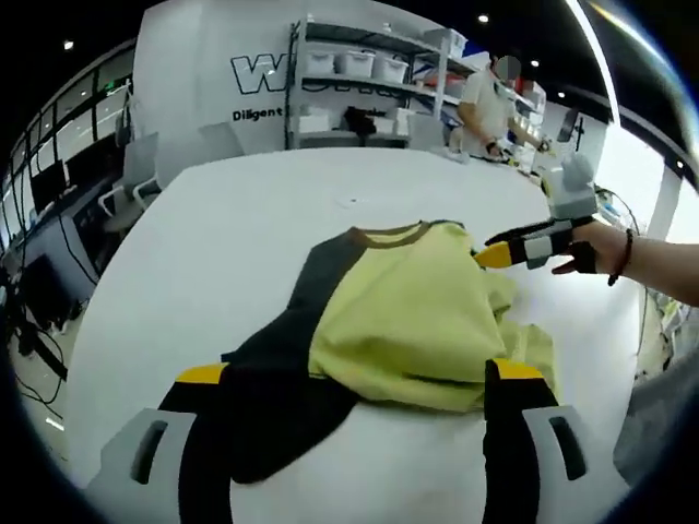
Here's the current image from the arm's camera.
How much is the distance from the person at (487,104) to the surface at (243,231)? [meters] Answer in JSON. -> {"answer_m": 1.597}
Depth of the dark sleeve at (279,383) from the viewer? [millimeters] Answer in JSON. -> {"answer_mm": 135}
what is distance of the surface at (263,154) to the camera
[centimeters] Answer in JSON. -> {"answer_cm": 77.8}
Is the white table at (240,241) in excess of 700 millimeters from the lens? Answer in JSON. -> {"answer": false}
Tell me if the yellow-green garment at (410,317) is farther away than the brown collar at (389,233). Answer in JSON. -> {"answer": false}
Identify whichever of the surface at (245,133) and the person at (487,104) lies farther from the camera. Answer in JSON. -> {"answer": "surface at (245,133)"}
